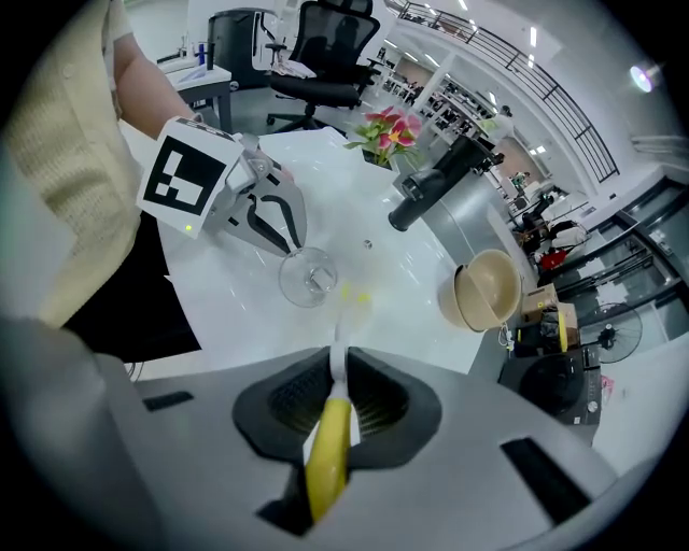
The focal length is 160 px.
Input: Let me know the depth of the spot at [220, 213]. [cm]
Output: 13.9 centimetres
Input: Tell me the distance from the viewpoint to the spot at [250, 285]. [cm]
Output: 17.3 centimetres
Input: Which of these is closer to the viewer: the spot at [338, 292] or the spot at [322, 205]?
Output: the spot at [338, 292]
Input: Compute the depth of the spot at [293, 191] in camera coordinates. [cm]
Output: 16.8 centimetres
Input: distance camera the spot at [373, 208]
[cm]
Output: 28.4 centimetres
